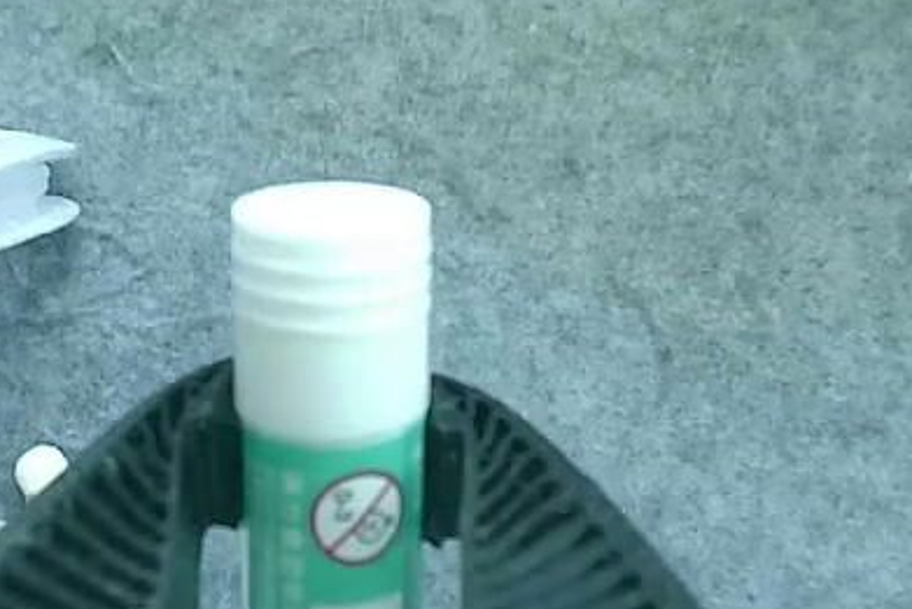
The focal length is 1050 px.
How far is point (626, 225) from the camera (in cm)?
26.1
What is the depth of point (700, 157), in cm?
26.8
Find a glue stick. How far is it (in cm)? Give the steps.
Position in the image: (327, 255)
Edges: (246, 469), (421, 469)
Size in pixels = 421 - 246 = 175 px
Physical size: about 1.9 cm
Depth = focal length * physical size / size in pixels = 1050 * 1.9 / 175 = 11.4 cm
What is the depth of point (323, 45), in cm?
27.7
